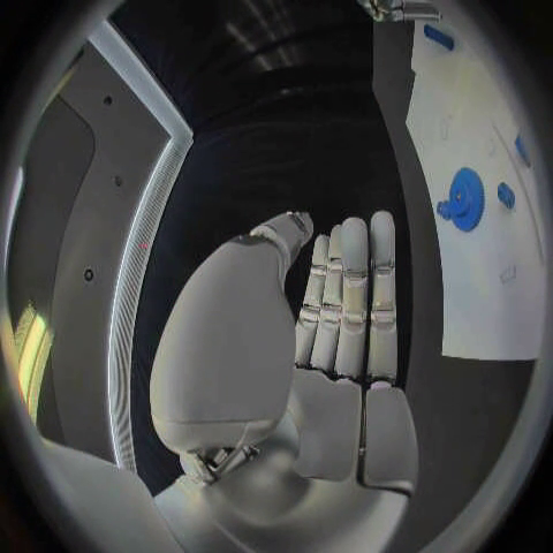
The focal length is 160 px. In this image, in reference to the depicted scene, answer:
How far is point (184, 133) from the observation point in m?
1.138

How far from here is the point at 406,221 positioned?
0.985 ft

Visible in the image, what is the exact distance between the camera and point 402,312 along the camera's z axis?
26.5 cm

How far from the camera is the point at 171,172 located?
1.120 metres

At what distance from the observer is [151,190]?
39.31 inches

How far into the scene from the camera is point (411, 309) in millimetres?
255

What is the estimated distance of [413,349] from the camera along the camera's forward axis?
233 mm

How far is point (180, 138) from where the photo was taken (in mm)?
1112

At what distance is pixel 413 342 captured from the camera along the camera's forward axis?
23.7 cm
